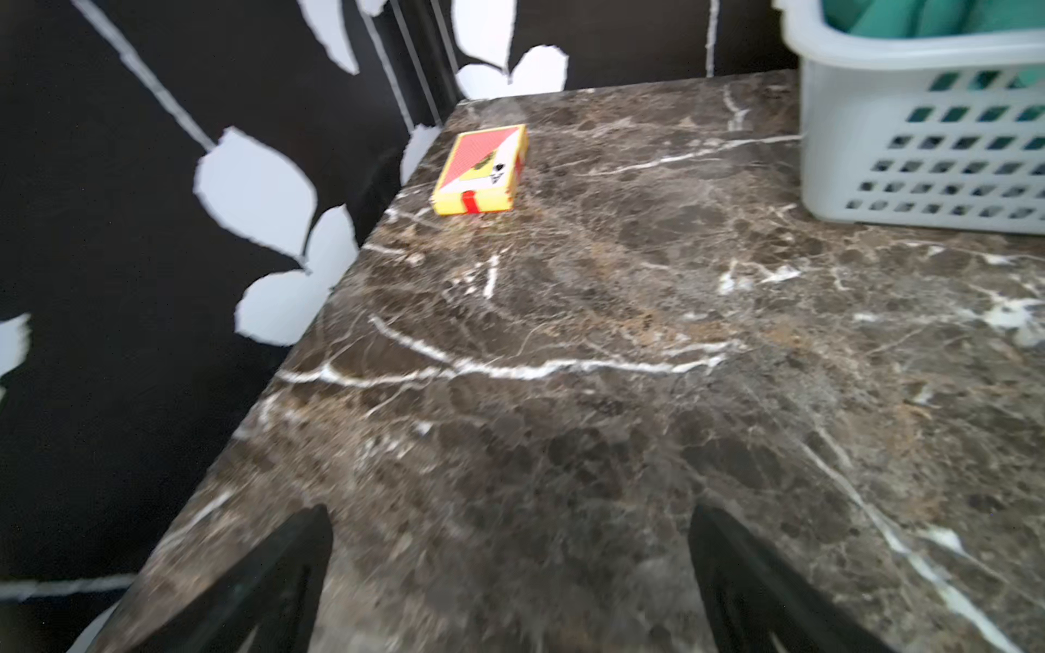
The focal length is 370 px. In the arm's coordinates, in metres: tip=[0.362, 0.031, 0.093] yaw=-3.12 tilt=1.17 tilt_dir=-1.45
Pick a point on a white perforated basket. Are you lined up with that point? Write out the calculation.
White perforated basket: pixel (923, 123)
Going straight down, the gripper lands at: (554, 569)
Error right in the image ≈ 0.179 m
Error up in the image ≈ 0.138 m
Image right, in the arm's axes = (cos(yaw), sin(yaw)) = (cos(-3.12), sin(-3.12)) = (-1.000, -0.022)
Image up, in the arm's axes = (-sin(yaw), cos(yaw)) = (0.022, -1.000)
Move = error right × image right + error up × image up = 0.179 × (-1.000, -0.022) + 0.138 × (0.022, -1.000) = (-0.176, -0.142) m
New position = tip + move = (0.362, 0.031) + (-0.176, -0.142) = (0.186, -0.111) m
Length of the move = √((-0.176)² + (-0.142)²) = 0.226 m
Lined up (within 0.02 m)? 0.226 ≥ 0.02, so no
